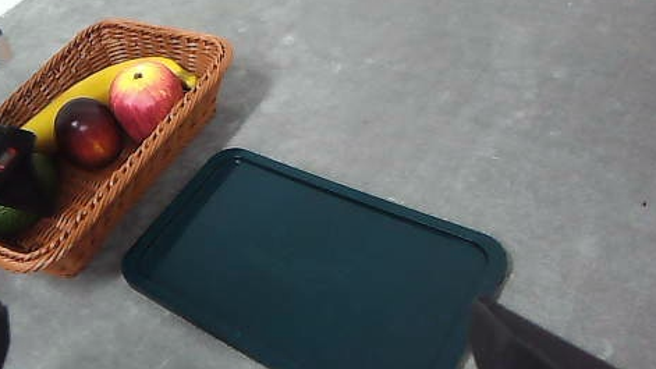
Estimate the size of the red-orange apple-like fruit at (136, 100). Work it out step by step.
Real span ≈ 7.0 cm
Edges: (119, 121), (167, 65)
Span in the image = √((167 - 119)² + (121 - 65)²) = 74 px
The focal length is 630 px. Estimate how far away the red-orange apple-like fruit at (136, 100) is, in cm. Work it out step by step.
Depth = focal length · real span / span in the image = 630 · 7.0 / 74 = 59.6 cm
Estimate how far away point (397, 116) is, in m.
0.587
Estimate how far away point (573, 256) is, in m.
0.450
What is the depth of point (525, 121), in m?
0.549
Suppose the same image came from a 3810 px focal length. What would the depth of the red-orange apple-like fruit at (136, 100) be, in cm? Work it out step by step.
Depth = focal length · real span / span in the image = 3810 · 7.0 / 74 = 360.4 cm
